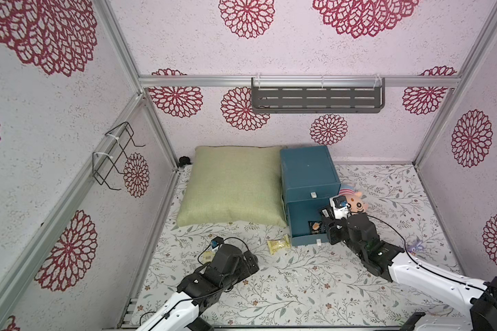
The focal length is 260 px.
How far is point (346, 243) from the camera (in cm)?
71.7
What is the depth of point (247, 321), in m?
0.802
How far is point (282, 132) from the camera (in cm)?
115.7
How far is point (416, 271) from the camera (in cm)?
54.4
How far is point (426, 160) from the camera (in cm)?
123.8
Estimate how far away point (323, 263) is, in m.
0.922
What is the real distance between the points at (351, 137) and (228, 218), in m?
0.669
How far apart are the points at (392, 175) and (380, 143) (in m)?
0.162
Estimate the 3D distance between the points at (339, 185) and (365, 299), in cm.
38.8
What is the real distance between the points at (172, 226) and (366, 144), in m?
0.934
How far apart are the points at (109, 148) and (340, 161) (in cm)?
95.0
